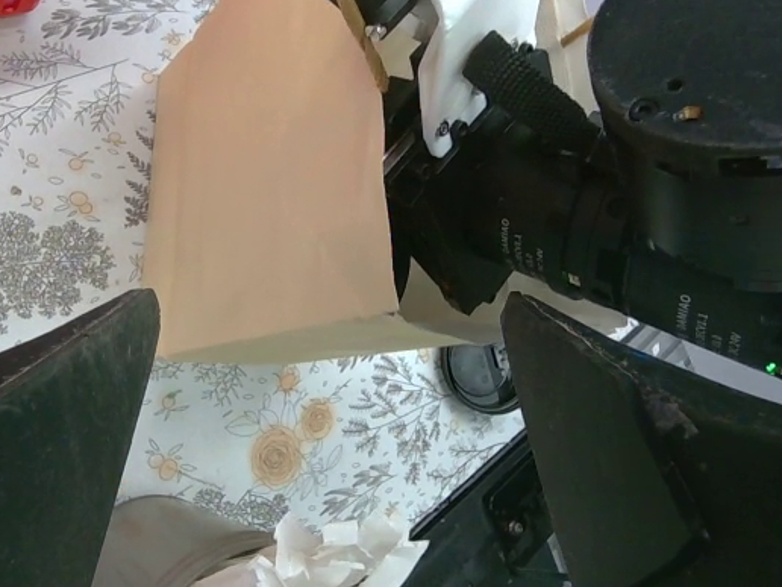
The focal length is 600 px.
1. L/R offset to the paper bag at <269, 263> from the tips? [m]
left: 0.027 m
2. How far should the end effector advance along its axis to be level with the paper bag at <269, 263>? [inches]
approx. 2.6 in
